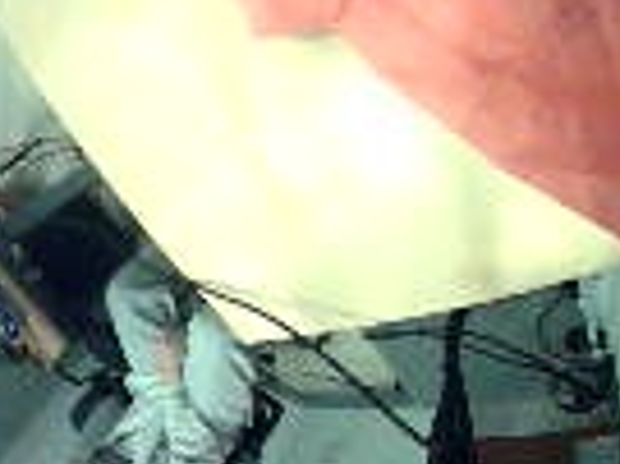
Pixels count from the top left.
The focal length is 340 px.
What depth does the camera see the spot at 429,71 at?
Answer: It's about 15.9cm away.
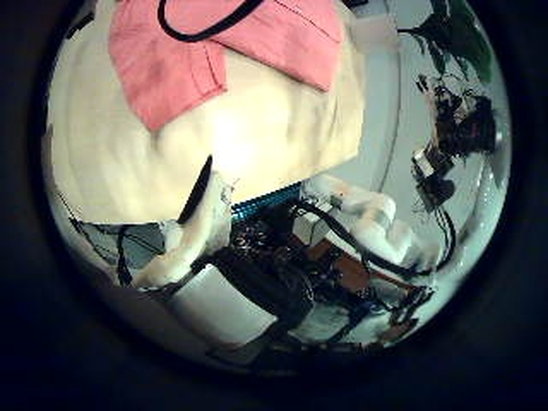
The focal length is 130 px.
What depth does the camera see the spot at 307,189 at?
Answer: It's about 45.8cm away.
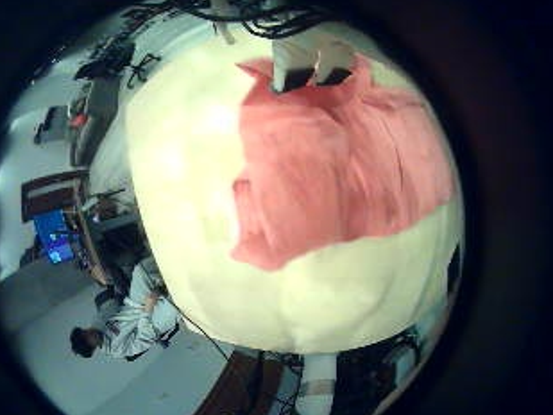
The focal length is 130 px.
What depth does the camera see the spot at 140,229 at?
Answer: It's about 110.6cm away.
